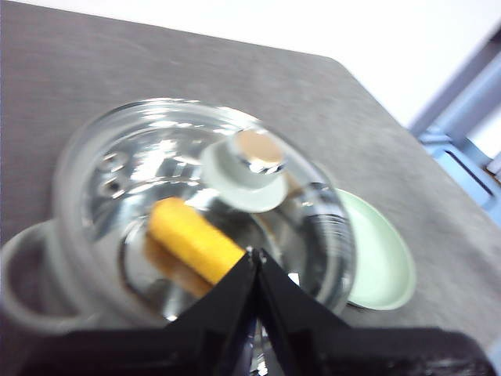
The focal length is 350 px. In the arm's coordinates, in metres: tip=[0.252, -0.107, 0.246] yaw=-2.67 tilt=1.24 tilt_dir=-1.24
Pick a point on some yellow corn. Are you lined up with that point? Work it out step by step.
Yellow corn: at (194, 238)
Going straight down, the gripper lands: below the picture
Offset right in the picture ~ -0.004 m
Offset up in the picture ~ 0.111 m
Picture right, in the arm's axes = (cos(yaw), sin(yaw)) = (cos(-2.67), sin(-2.67)) = (-0.891, -0.454)
Picture up, in the arm's axes = (-sin(yaw), cos(yaw)) = (0.454, -0.891)
Move = offset right * picture right + offset up * picture up = -0.004 * (-0.891, -0.454) + 0.111 * (0.454, -0.891) = (0.054, -0.097) m
Goal = tip + move = (0.252, -0.107) + (0.054, -0.097) = (0.306, -0.204) m
Distance to move = sqrt(0.054**2 + (-0.097)**2) = 0.111 m
Lined up (within 0.02 m)? 0.111 >= 0.02, so no
